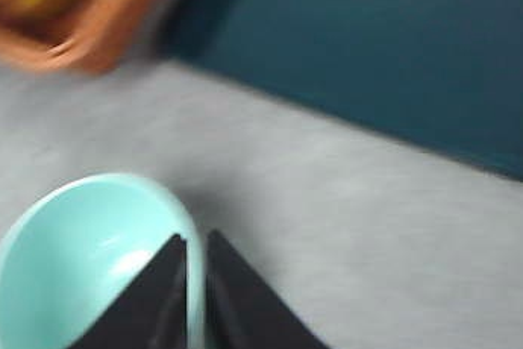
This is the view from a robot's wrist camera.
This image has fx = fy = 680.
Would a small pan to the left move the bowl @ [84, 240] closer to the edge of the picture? no
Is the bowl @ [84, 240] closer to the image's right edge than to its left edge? no
